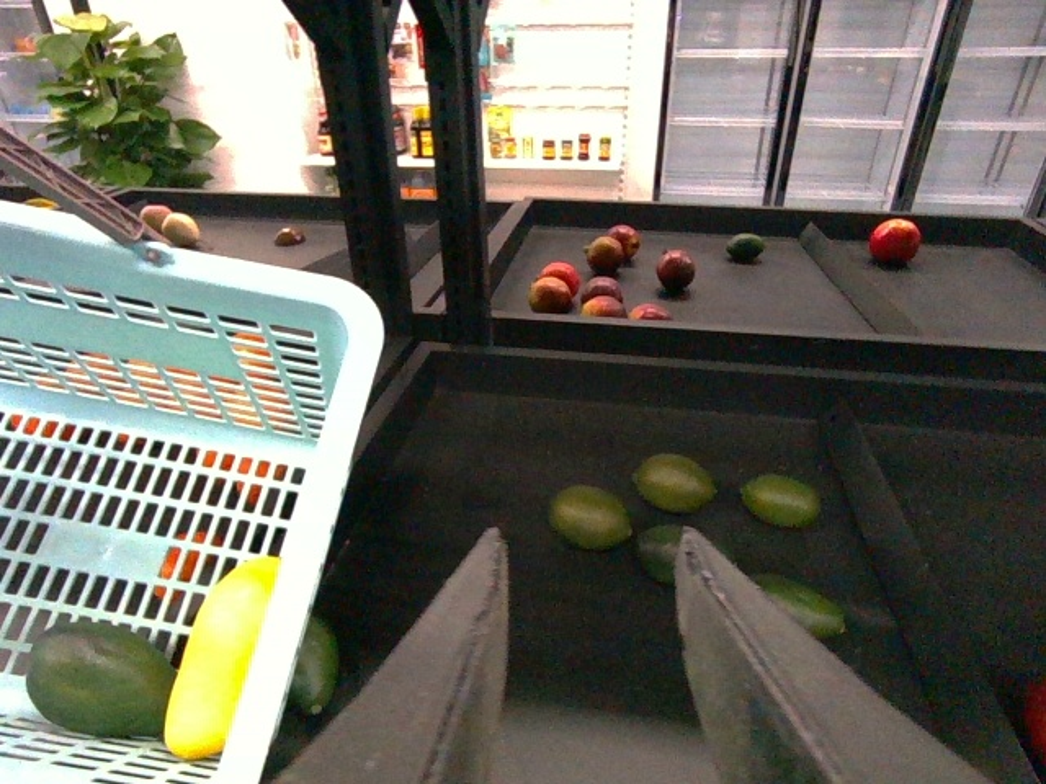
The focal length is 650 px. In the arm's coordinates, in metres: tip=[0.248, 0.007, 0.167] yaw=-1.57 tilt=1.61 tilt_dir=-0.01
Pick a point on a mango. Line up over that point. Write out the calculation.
Mango: pixel (221, 652)
Where the gripper would land: below the image
Offset right in the image ~ -0.191 m
Offset up in the image ~ 0.187 m
Image right, in the arm's axes = (cos(yaw), sin(yaw)) = (cos(-1.57), sin(-1.57)) = (0.001, -1.000)
Image up, in the arm's axes = (-sin(yaw), cos(yaw)) = (1.000, 0.001)
Move = offset right * image right + offset up * image up = -0.191 * (0.001, -1.000) + 0.187 * (1.000, 0.001) = (0.187, 0.191) m
Goal = tip + move = (0.248, 0.007) + (0.187, 0.191) = (0.435, 0.198) m
Distance to move = sqrt(0.187**2 + 0.191**2) = 0.267 m
Lined up to begin with (within 0.02 m)? 0.267 >= 0.02, so no
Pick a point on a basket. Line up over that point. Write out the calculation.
Basket: pixel (312, 351)
Where the gripper would land: below the image
Offset right in the image ~ -0.133 m
Offset up in the image ~ 0.272 m
Image right, in the arm's axes = (cos(yaw), sin(yaw)) = (cos(-1.57), sin(-1.57)) = (0.001, -1.000)
Image up, in the arm's axes = (-sin(yaw), cos(yaw)) = (1.000, 0.001)
Move = offset right * image right + offset up * image up = -0.133 * (0.001, -1.000) + 0.272 * (1.000, 0.001) = (0.272, 0.133) m
Goal = tip + move = (0.248, 0.007) + (0.272, 0.133) = (0.520, 0.140) m
Distance to move = sqrt(0.272**2 + 0.133**2) = 0.303 m
Lined up to begin with (within 0.02 m)? 0.303 >= 0.02, so no
